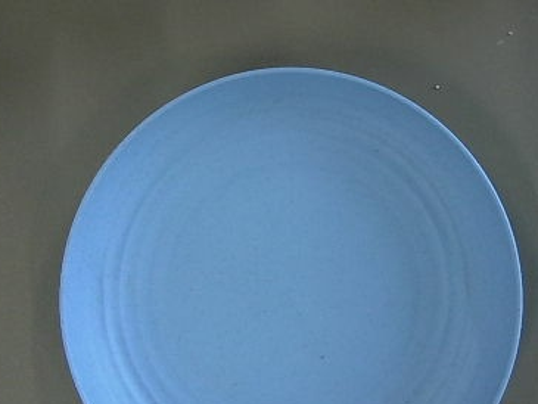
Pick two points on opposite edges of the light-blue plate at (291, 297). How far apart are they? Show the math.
Real size ≈ 23.0 cm
Edge pixels: (59, 299), (522, 299)
Size in the image = 522 − 59 = 463 px
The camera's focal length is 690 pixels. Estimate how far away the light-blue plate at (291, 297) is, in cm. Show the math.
Depth = focal length × real size ÷ size in the image = 690 × 23.0 ÷ 463 = 34.3 cm
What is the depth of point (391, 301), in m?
0.355
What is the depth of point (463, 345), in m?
0.348
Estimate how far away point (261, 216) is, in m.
0.360
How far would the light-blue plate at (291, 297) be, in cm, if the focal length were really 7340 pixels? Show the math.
Depth = focal length × real size ÷ size in the image = 7340 × 23.0 ÷ 463 = 364.6 cm
